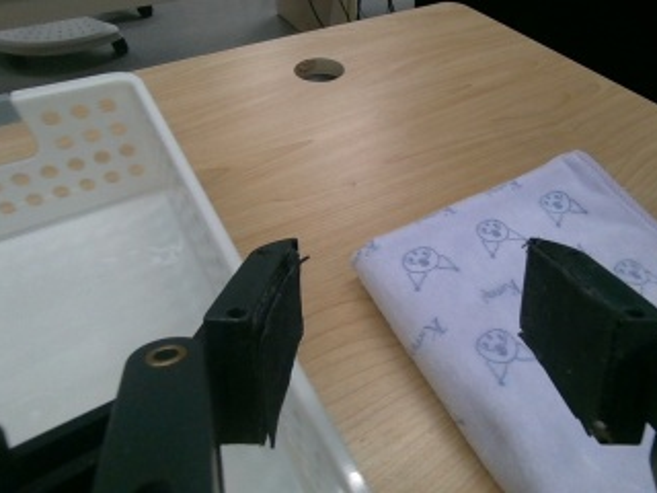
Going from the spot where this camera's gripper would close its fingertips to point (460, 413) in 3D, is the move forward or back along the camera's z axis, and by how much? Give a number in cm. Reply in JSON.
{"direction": "forward", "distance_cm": 8.0}

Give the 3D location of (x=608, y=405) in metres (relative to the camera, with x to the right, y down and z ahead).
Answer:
(0.046, 0.026, 0.070)

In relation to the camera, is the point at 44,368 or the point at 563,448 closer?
the point at 563,448

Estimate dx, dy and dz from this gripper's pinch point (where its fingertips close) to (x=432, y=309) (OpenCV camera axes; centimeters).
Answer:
(3.2, 2.3, 10.4)

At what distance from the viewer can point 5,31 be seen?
155.1 centimetres

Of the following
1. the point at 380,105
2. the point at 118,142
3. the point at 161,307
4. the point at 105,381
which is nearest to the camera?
the point at 105,381

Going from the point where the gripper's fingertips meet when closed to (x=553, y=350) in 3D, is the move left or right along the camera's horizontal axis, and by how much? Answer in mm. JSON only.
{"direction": "right", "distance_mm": 26}

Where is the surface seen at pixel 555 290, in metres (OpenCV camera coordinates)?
(0.045, 0.009, 0.085)

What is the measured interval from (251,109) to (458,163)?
0.184 meters

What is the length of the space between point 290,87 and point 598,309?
1.283 feet

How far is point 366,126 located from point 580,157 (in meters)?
0.169

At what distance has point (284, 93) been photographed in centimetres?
41.2

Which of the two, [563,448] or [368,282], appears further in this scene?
[368,282]

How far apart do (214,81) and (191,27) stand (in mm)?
1622

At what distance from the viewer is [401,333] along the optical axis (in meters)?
0.222

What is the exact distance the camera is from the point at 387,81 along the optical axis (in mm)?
426

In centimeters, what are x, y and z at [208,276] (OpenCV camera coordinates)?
(-6.5, 1.6, 25.1)

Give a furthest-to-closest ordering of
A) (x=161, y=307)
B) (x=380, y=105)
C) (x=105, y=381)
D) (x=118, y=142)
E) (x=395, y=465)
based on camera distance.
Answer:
(x=380, y=105) → (x=118, y=142) → (x=161, y=307) → (x=105, y=381) → (x=395, y=465)

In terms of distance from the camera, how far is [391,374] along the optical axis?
0.227 metres

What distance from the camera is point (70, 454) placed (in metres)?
0.064

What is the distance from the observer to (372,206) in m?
0.309

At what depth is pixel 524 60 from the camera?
1.481 feet

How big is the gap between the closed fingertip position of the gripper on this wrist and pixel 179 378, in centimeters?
6.4

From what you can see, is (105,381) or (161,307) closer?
(105,381)

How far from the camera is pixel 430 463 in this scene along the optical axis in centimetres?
19.8

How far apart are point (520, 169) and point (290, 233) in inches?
7.24

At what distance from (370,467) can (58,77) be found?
1776 mm
